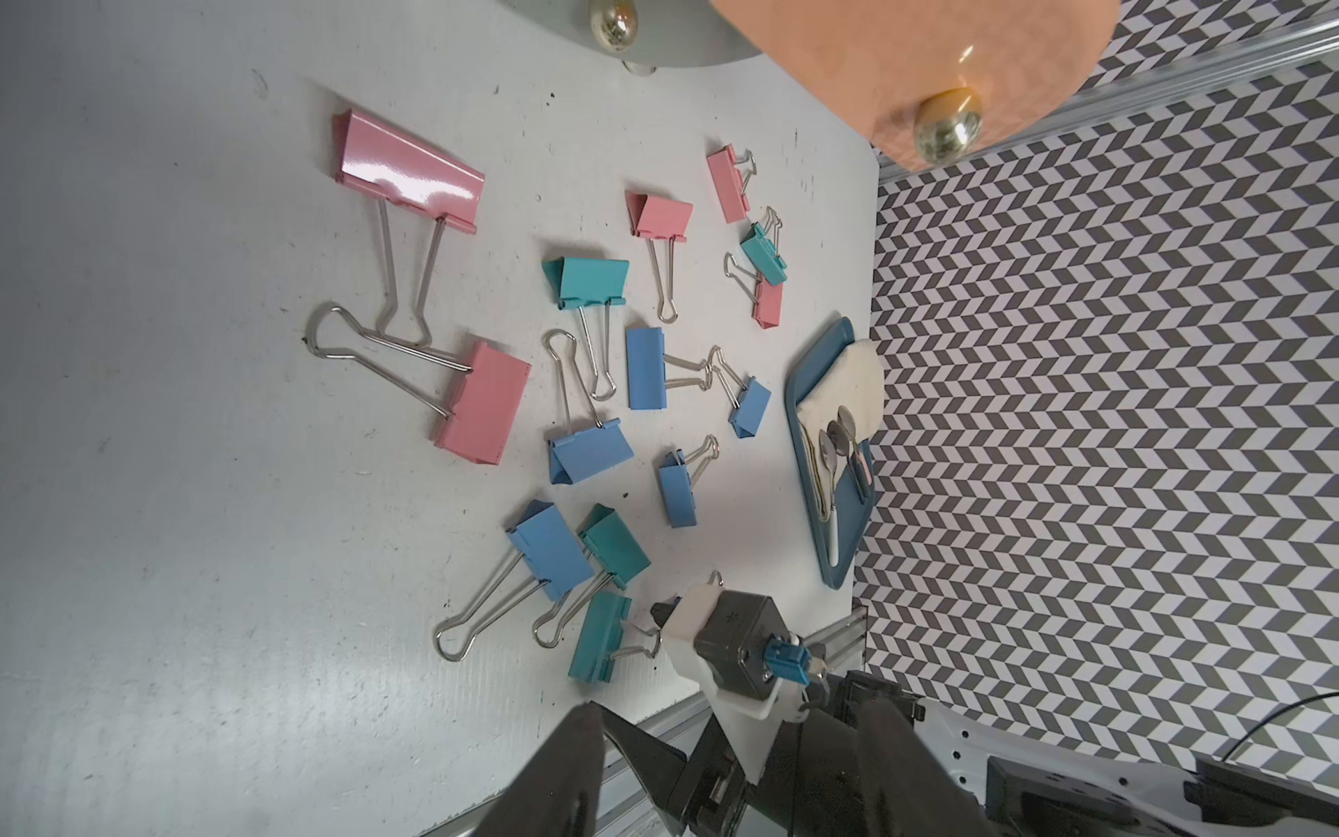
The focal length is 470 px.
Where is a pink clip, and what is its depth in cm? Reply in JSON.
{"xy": [392, 167], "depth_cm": 19.2}
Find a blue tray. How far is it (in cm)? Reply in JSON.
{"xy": [811, 367], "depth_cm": 58.6}
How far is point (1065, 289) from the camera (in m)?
0.690
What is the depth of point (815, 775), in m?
0.221
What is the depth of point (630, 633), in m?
0.341
